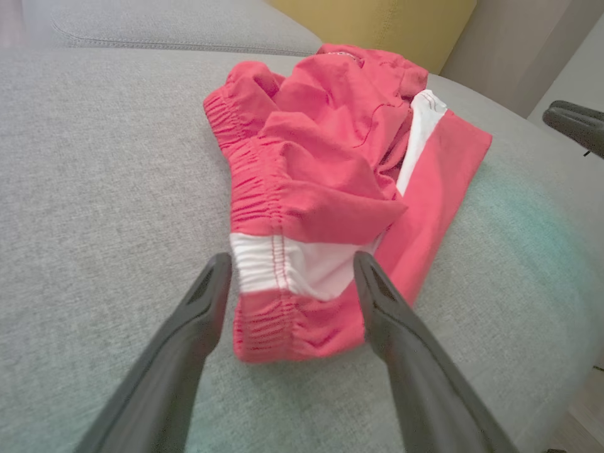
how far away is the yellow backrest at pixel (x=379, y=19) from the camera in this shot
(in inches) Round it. It's 26in away.
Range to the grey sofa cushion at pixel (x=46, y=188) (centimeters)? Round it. Looks like 15cm.
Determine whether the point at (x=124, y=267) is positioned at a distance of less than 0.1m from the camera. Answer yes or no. No
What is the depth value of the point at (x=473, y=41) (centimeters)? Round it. Maybe 79cm.
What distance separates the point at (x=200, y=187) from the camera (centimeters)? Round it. I'd estimate 18cm.
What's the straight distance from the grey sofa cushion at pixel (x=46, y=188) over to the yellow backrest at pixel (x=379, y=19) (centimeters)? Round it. About 73cm apart.
